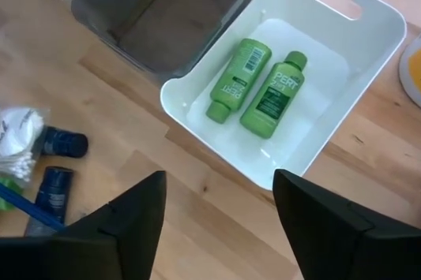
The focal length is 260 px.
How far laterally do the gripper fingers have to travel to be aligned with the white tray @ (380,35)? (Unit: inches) 6.1 in right
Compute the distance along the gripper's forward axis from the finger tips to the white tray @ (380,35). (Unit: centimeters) Approx. 16.0 cm
